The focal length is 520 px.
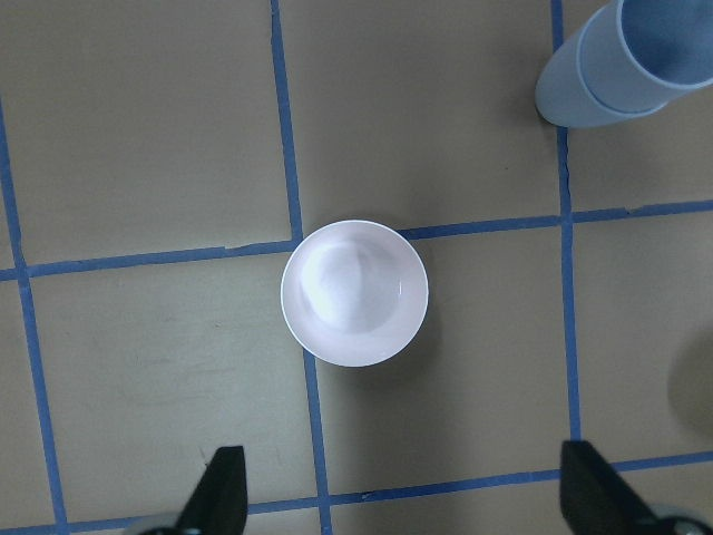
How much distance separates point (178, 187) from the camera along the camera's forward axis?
445mm

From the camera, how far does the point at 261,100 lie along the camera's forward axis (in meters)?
0.440

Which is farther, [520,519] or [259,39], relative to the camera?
[520,519]

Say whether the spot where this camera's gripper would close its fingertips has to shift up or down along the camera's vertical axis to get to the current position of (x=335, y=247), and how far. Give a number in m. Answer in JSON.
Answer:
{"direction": "up", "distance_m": 0.076}

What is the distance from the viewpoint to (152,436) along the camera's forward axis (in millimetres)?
467

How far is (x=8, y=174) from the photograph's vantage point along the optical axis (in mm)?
438

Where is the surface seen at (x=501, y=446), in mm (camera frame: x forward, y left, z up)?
(481, -133, -165)

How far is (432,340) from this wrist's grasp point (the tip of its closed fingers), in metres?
0.313

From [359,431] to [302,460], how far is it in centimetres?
5.9

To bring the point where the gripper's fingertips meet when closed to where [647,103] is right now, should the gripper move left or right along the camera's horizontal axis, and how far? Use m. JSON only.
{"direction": "right", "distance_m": 0.174}

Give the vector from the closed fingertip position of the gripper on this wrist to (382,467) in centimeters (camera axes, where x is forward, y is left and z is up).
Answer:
(31.8, -0.9, -12.6)

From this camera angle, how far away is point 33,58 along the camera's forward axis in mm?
429

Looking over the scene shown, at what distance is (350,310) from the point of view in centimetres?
46.0

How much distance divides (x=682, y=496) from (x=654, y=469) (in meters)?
0.041

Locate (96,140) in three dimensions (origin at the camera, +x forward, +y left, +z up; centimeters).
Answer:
(43.8, 22.3, 10.9)

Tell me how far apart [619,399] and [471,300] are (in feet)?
0.559

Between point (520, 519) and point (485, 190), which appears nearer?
point (485, 190)

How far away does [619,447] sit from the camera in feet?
1.595

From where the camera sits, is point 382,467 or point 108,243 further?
point 382,467

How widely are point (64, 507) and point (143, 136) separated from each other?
1.126ft

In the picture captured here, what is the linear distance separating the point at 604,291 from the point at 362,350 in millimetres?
227

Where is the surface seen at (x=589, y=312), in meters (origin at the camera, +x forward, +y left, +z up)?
(0.472, -0.210, -0.039)

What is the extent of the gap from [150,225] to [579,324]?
1.289ft

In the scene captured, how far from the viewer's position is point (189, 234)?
45.0 centimetres

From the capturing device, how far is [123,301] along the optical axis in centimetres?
45.3
